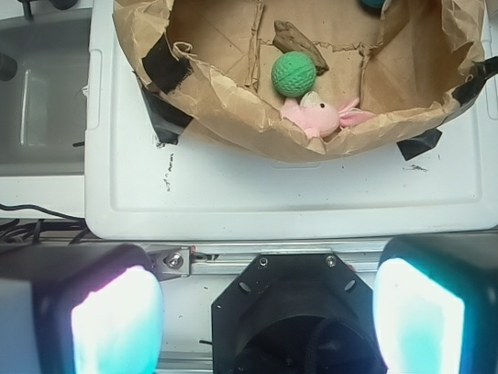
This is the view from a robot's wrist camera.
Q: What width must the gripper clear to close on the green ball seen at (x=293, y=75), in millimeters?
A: 38
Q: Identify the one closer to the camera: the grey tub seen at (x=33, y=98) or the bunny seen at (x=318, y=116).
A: bunny
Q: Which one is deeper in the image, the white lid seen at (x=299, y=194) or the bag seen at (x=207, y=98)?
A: white lid
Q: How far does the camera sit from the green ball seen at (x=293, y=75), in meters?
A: 0.252
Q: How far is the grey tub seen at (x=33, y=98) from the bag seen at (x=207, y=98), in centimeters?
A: 32.4
